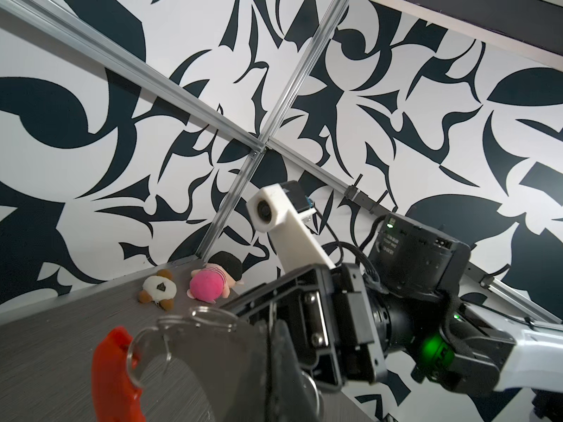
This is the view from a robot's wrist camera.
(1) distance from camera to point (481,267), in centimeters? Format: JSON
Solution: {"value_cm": 64.4}
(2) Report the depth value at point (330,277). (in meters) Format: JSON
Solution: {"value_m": 0.163}
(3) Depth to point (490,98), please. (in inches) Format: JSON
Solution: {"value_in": 24.8}
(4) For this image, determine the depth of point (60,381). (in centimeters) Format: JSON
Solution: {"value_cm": 32.8}
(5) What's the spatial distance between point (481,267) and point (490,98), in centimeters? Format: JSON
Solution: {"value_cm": 40.8}
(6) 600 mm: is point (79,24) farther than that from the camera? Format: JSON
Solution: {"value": false}
